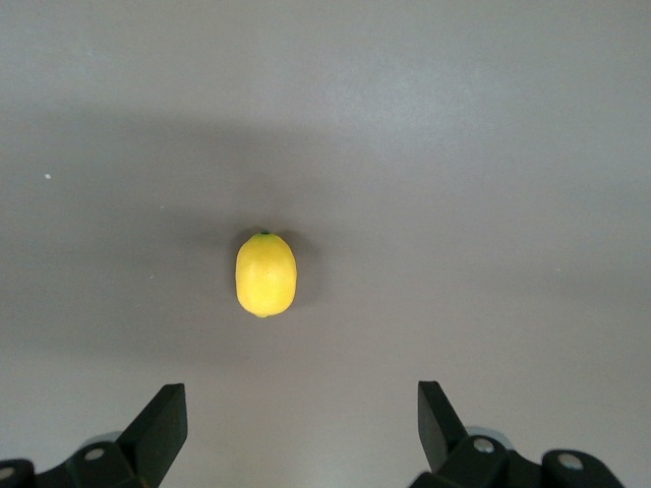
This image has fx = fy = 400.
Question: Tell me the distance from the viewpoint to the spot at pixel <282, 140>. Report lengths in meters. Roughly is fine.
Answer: 0.40 meters

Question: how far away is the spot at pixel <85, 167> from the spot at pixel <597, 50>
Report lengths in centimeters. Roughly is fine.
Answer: 52 centimeters

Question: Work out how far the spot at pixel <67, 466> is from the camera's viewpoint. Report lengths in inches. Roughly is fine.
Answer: 4 inches

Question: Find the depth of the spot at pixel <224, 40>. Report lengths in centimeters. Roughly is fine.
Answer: 37 centimeters

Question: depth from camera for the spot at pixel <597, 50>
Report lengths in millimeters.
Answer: 374 millimeters

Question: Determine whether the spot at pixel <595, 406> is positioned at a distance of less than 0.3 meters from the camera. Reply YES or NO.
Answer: NO

